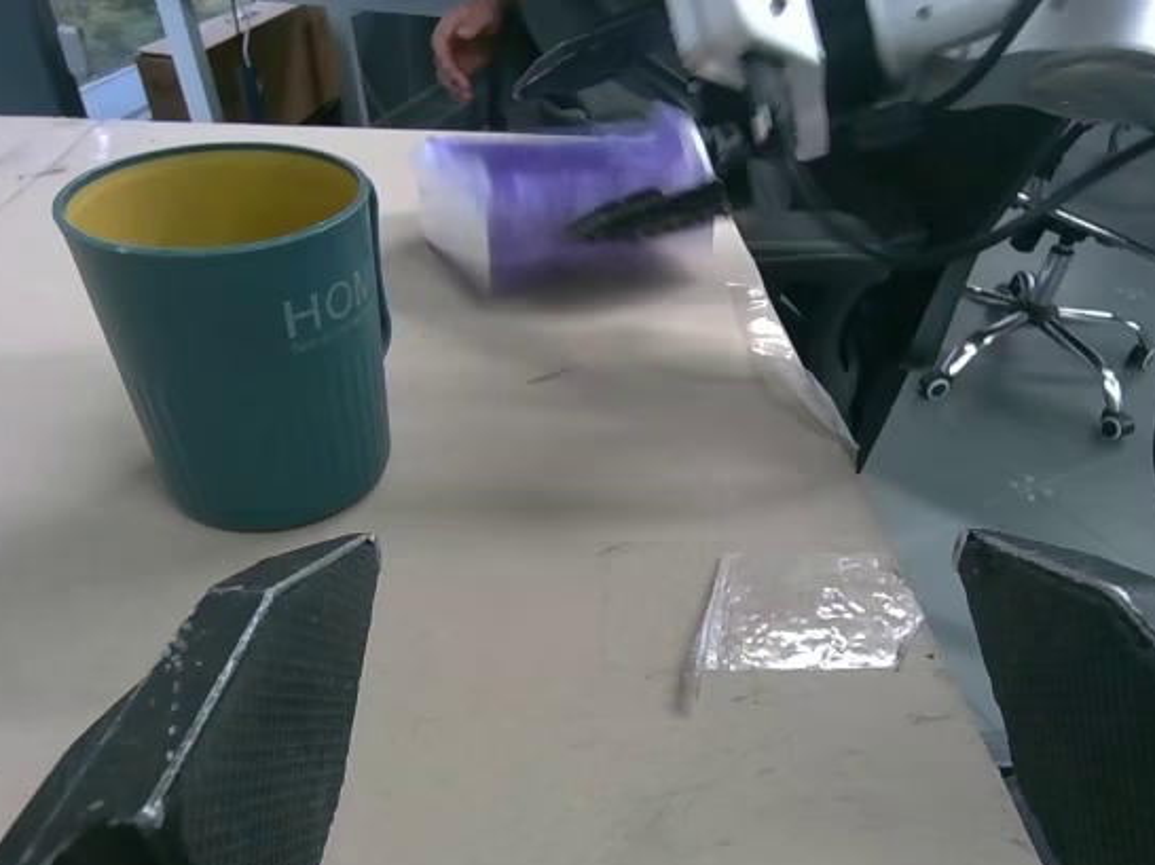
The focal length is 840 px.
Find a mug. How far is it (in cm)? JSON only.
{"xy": [240, 330], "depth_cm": 22.4}
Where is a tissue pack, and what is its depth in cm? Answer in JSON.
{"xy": [563, 199], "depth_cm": 37.1}
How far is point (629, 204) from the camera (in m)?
0.369
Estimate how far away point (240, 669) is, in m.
0.067
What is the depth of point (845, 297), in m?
0.787
